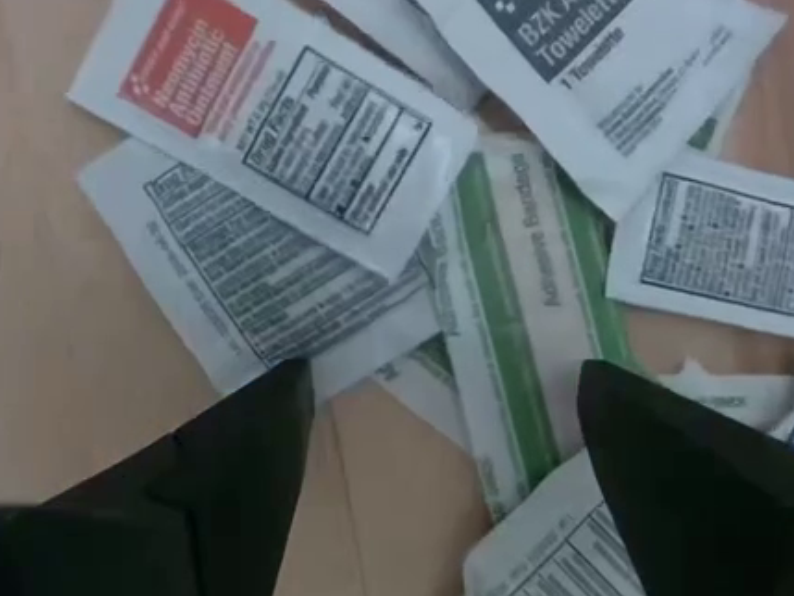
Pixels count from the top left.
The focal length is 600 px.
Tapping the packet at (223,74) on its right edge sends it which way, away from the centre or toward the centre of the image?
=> away from the centre
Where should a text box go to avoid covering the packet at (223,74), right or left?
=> right
